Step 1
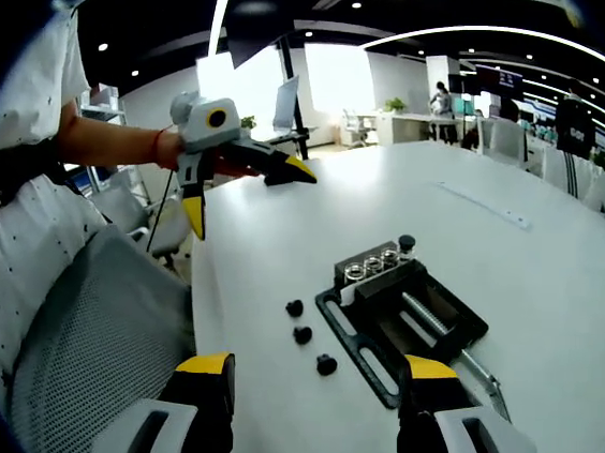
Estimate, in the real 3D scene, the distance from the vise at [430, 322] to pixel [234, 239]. 34.6 cm
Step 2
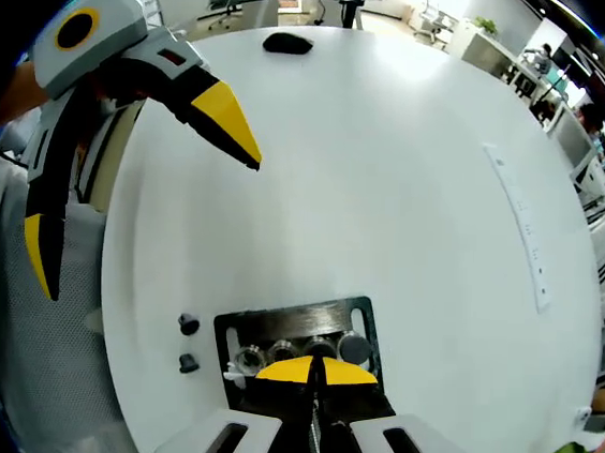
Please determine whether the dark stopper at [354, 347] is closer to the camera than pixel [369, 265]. Yes
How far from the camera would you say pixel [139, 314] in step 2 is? 17.1 cm
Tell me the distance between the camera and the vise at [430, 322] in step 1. 15.9 cm
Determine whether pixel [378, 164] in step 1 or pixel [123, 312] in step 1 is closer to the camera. Pixel [123, 312] in step 1
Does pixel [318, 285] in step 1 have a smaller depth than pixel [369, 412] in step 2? No
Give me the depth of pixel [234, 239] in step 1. 40.7 cm
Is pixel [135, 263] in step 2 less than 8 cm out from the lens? No
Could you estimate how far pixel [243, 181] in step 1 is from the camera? 72.9 cm
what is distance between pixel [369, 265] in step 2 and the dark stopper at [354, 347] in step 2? 9.6 cm
